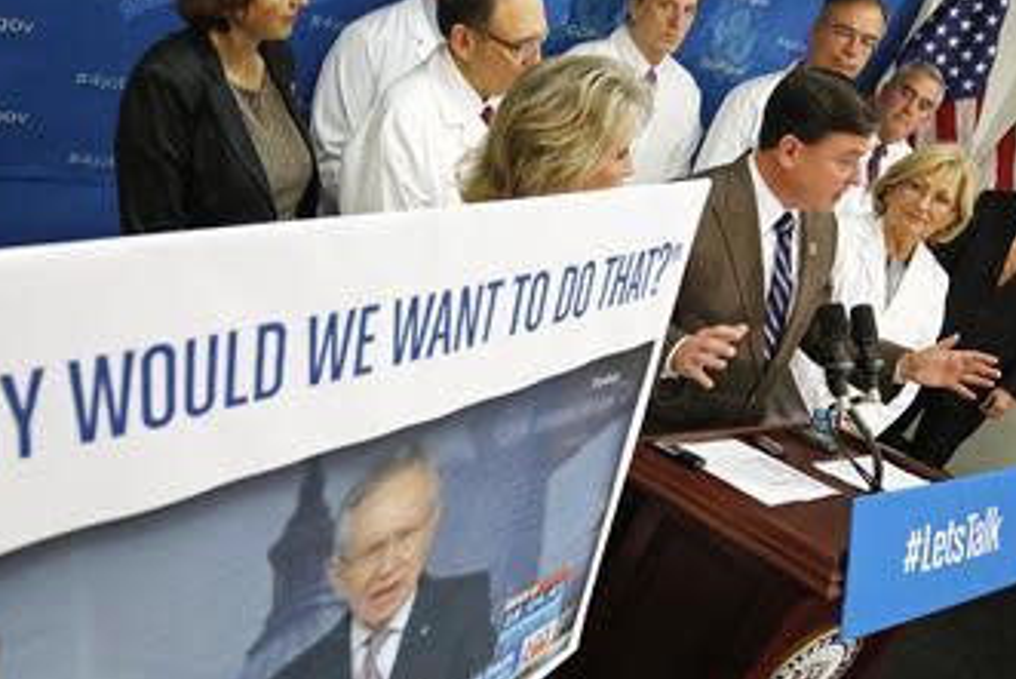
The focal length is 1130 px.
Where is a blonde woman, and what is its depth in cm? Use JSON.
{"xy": [900, 262], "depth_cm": 335.4}
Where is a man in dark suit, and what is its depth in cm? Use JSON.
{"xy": [778, 268], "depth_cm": 276.2}
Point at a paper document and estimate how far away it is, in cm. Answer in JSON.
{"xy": [759, 474], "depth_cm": 229.7}
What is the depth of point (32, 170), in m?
3.513
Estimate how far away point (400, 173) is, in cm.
288.6
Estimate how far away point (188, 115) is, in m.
2.533
